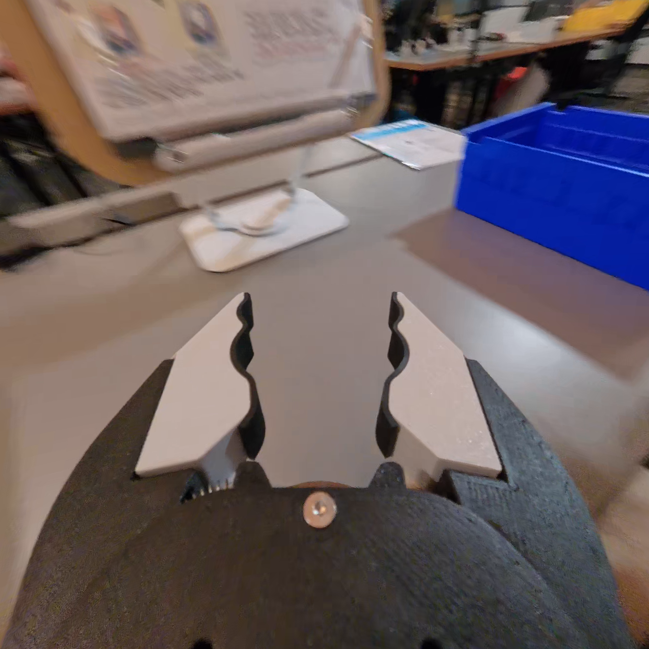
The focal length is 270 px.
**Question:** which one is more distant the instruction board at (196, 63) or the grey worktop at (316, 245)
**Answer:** The grey worktop.

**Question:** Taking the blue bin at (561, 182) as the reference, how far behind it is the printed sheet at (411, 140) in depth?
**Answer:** 0.352 meters.

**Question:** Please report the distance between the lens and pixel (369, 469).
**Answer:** 0.197 meters.

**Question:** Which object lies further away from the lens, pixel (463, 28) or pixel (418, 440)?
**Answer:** Pixel (463, 28).

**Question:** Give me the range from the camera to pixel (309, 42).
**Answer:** 0.269 meters.

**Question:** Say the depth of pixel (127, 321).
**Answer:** 0.308 meters.

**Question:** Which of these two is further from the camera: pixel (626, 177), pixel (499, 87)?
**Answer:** Pixel (499, 87).

